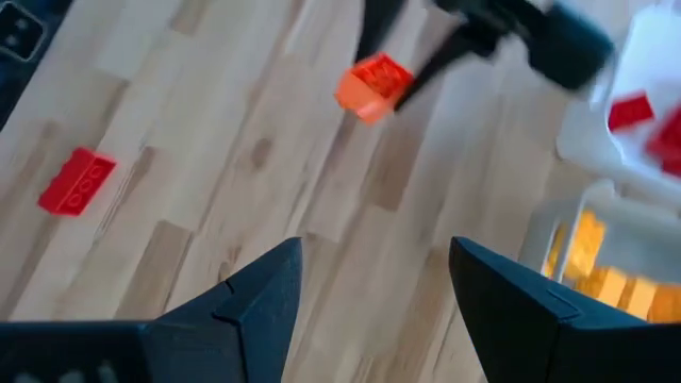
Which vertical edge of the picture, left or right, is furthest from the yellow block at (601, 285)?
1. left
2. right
1
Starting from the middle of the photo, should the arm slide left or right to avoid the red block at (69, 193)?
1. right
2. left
1
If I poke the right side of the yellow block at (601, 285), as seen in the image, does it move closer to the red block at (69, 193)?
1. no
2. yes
2
